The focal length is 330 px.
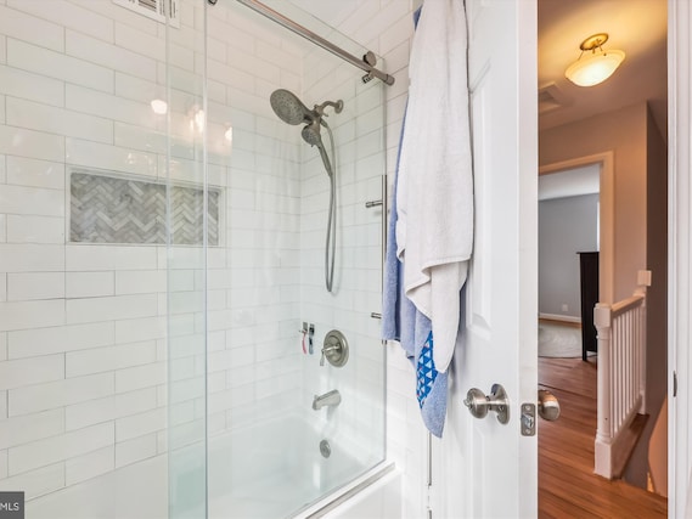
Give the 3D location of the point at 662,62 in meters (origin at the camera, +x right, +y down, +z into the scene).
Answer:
(2.06, -1.29, 2.26)

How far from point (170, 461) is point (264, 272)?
85 centimetres

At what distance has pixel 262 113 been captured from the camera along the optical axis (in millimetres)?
1553

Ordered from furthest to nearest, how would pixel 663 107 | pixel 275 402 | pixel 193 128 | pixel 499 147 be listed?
pixel 663 107, pixel 275 402, pixel 193 128, pixel 499 147

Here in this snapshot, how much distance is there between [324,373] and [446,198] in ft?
3.85

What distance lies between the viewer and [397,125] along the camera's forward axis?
1437mm

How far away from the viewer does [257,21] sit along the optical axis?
1.36 metres

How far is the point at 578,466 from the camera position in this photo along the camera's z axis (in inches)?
81.0

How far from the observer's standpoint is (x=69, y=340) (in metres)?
1.29

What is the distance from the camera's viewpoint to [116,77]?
135cm

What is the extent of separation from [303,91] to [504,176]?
1233mm

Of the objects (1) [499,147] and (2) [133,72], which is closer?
(1) [499,147]

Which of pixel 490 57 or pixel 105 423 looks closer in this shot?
pixel 490 57

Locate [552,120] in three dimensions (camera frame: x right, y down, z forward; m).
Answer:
(1.90, -1.28, 3.14)

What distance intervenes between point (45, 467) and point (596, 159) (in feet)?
13.7

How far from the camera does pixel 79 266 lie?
130 cm

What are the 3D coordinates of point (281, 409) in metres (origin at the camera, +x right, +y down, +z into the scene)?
(-0.34, 0.77, 1.67)

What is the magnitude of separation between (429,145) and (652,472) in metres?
3.20

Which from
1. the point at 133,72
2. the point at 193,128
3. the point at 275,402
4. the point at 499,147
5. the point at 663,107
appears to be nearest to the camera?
the point at 499,147

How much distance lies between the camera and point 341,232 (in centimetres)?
165

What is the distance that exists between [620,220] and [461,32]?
2879mm

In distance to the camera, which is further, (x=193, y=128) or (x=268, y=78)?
(x=268, y=78)

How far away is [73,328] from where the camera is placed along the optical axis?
1.29 metres
